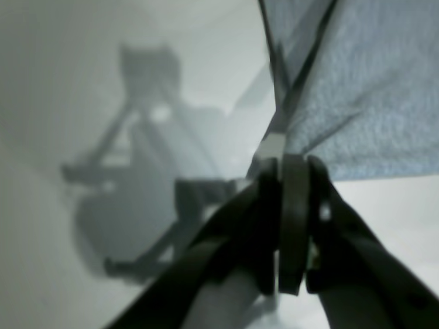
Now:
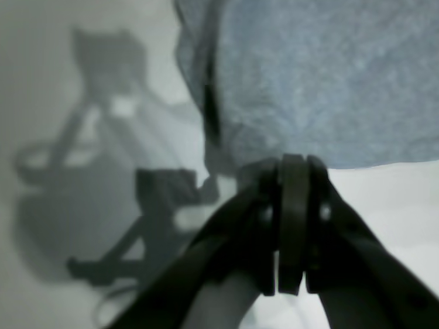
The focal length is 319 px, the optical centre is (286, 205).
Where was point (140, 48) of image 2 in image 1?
[180, 63]
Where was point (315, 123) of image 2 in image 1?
[346, 138]
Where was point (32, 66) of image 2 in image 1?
[82, 79]
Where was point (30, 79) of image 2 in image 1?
[80, 91]
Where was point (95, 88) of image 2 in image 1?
[137, 100]
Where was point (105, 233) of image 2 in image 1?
[140, 236]
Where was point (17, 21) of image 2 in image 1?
[71, 38]
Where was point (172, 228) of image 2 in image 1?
hidden
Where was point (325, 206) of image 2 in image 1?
on the gripper
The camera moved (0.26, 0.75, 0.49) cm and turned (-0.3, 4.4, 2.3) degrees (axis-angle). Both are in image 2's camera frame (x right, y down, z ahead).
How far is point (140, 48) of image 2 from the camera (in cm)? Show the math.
Same point in image 1: (180, 63)
Lens distortion: small
Without the rotation = (180, 63) rotated by (0.3, -4.4, -2.3) degrees = (146, 62)
Disparity in y = 62 - 48 = 14 px
Pixels from centre = 62 - 205 = -143 px
Depth = (focal length * move down - pixels from centre * move ahead) / disparity = (319 * 0.75 - (-143) * 0.49) / 14 = (239.25 - (-70.07)) / 14 = 309.32 / 14 = 22.1 cm
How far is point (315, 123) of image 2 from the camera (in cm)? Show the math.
Same point in image 1: (346, 138)
Lens distortion: small
Without the rotation = (346, 138) rotated by (0.3, -4.4, -2.3) degrees = (318, 135)
Disparity in y = 135 - 123 = 12 px
Pixels from centre = 135 - 205 = -70 px
Depth = (focal length * move down - pixels from centre * move ahead) / disparity = (319 * 0.75 - (-70) * 0.49) / 12 = (239.25 - (-34.3)) / 12 = 273.55 / 12 = 22.8 cm
